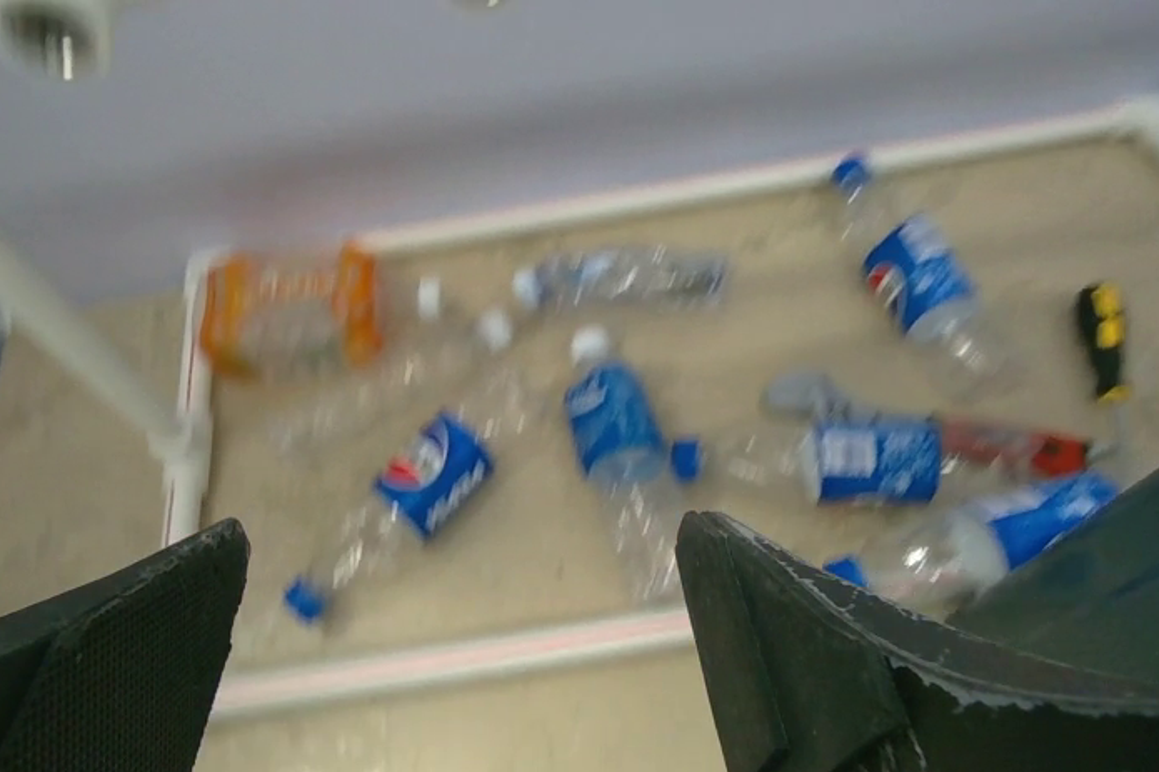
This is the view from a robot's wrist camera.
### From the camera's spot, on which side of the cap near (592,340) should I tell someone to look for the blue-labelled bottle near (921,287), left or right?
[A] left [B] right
B

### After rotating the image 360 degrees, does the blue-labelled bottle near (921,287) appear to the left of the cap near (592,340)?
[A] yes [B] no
B

